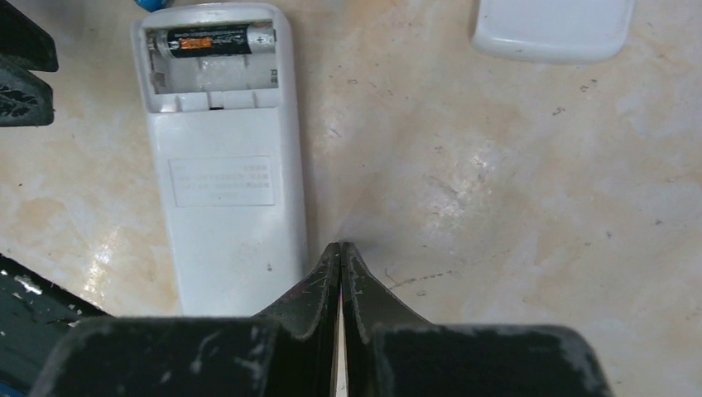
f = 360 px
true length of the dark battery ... 4.4 cm
